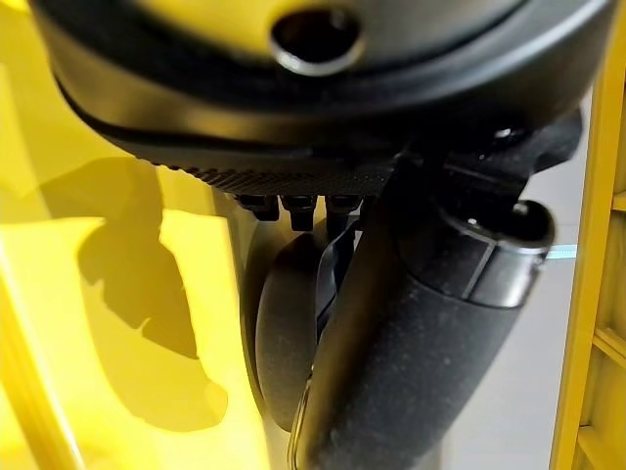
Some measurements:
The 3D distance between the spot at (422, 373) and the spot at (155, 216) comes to 4.2 inches.
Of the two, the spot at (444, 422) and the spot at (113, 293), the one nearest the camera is the spot at (444, 422).
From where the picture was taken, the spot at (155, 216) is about 4.4 inches away.
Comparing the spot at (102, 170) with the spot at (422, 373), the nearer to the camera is the spot at (422, 373).
